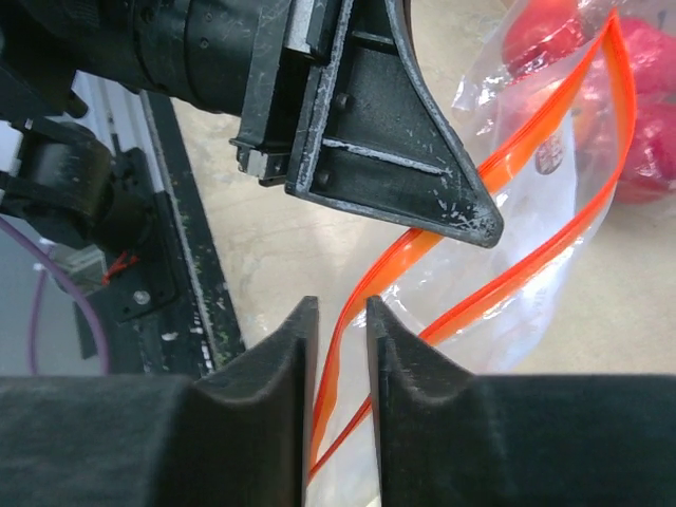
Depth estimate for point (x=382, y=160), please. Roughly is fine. 6 in
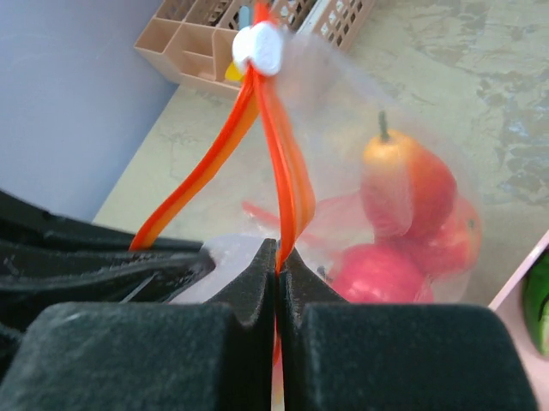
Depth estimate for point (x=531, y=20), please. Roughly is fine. 16 in
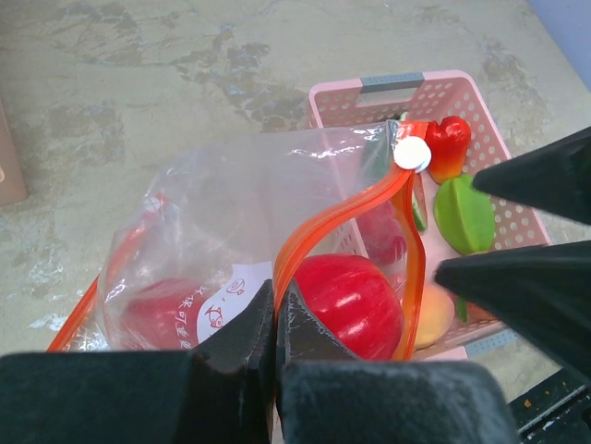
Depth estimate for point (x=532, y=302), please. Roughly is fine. 6 in
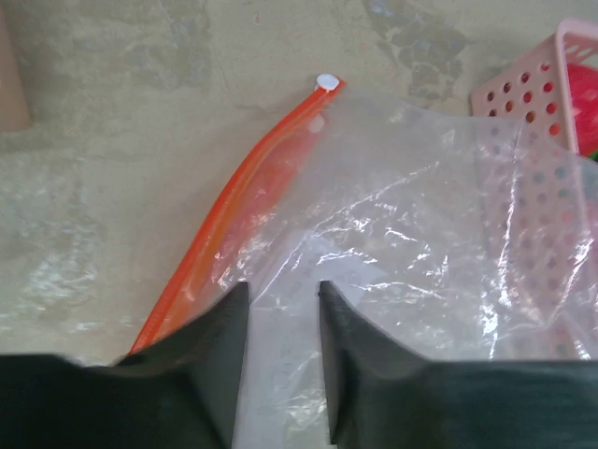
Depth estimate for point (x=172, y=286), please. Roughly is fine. 8 in
